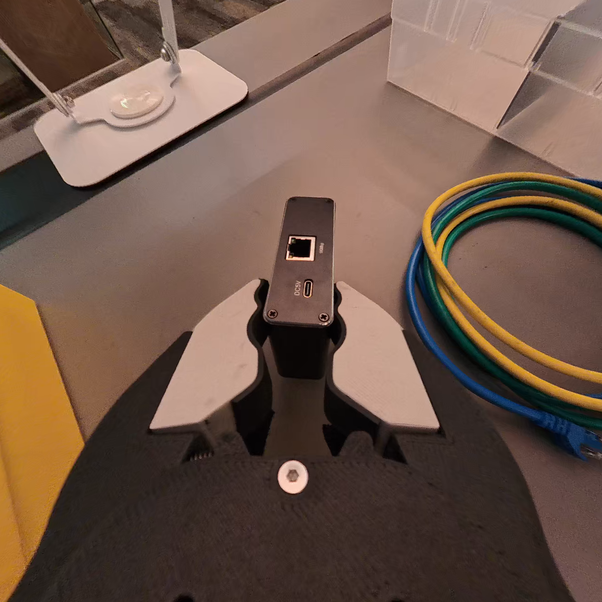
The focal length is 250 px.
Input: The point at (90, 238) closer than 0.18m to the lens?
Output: no
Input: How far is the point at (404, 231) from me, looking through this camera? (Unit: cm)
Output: 20.2cm
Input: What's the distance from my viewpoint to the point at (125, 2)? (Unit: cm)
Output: 231.4cm
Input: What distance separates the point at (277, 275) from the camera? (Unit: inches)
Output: 4.4in
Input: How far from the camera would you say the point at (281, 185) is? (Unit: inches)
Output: 9.2in
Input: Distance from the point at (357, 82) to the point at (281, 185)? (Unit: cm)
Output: 17.2cm
